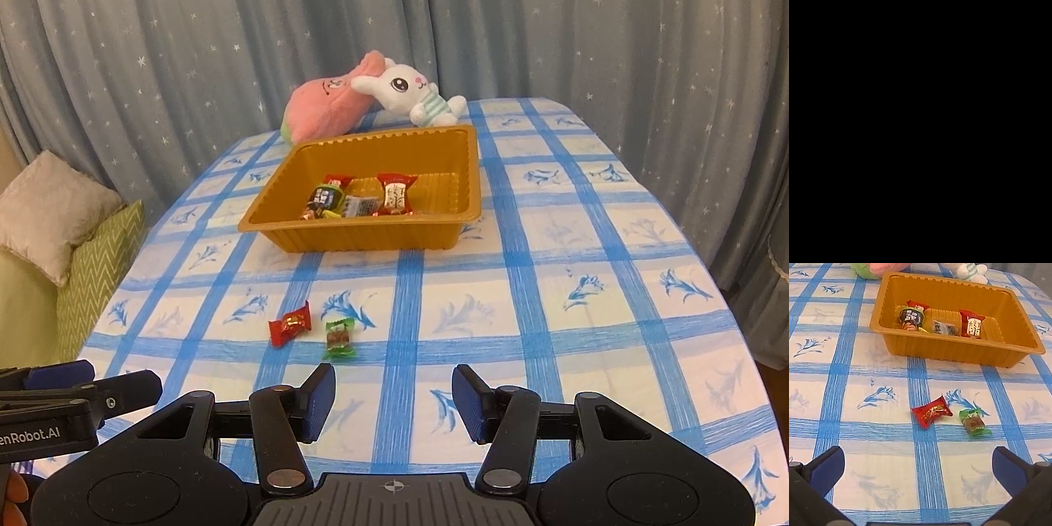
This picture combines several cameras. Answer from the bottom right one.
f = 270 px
Work out how far the red candy at pixel <932, 412> is from the camera's viewpoint. Answer: Looks like 33.6 centimetres.
I'd like the distance from the camera to the green candy at pixel <974, 422>. Answer: 33.4 centimetres or so.
How far is point <1043, 373> from where the picture was taken? Answer: It's about 45.5 centimetres away.
point <993, 501> or point <853, 420> nearer to camera Answer: The closer one is point <993, 501>.
how far between the green candy at pixel <974, 422> and the red candy at pixel <932, 412> Answer: That's roughly 5.5 centimetres.
What's the distance to the table at pixel <789, 387> from the camera position? Answer: Approximately 34.6 centimetres.
Tell me the distance from the camera to point <1048, 307>. Answer: 67.7 centimetres or so.
